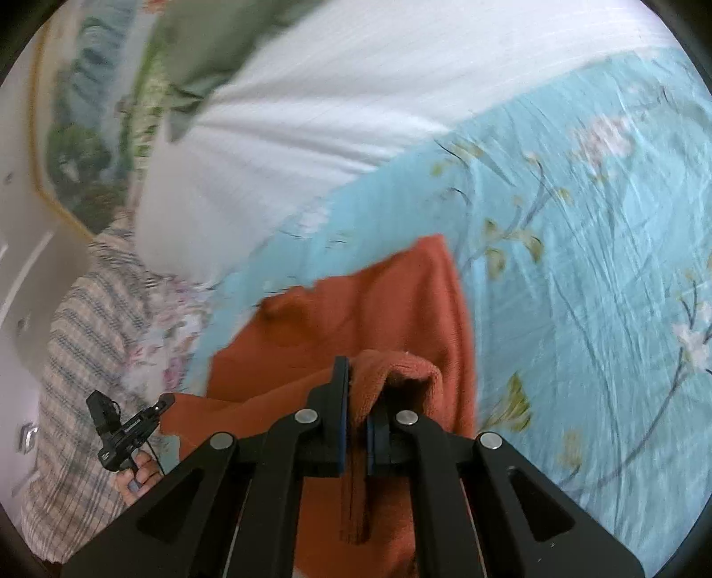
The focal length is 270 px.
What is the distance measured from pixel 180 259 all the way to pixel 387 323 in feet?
2.214

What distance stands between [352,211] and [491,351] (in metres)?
0.265

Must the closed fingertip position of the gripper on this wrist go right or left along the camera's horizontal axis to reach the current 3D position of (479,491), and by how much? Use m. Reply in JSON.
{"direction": "right", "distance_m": 0.033}

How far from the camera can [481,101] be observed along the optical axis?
9.53 inches

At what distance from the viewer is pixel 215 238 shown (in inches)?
21.25

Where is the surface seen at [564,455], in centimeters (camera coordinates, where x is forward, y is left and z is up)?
(8.5, -10.0, -7.7)

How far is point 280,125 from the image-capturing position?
32.4cm

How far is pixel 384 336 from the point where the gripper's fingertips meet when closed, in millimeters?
74

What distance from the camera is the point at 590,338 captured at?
0.103m

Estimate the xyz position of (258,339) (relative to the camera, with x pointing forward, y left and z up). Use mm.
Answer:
(378, 139, -66)

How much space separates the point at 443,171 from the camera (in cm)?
25.2

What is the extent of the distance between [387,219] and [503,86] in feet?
0.739

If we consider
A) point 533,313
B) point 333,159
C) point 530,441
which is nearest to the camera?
point 530,441

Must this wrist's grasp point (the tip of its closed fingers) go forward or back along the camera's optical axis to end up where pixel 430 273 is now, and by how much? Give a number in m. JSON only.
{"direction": "forward", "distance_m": 0.058}

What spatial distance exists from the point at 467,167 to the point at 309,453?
0.261 metres

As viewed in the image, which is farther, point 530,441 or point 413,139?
point 413,139

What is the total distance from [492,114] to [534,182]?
14.1 cm

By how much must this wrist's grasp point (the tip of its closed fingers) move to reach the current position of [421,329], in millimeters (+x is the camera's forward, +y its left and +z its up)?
(49, -43, 13)

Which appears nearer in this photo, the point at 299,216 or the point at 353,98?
the point at 353,98

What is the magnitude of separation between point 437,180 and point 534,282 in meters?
0.158

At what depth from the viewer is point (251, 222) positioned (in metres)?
0.487

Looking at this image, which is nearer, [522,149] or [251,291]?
[522,149]

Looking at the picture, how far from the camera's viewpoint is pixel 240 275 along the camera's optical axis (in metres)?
0.577

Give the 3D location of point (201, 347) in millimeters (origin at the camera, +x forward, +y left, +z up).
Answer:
(606, 383, -134)

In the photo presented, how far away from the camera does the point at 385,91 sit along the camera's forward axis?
26.7cm

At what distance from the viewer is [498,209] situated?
0.598ft

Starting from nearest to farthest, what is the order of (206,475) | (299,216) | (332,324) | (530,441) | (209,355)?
(206,475), (530,441), (332,324), (299,216), (209,355)
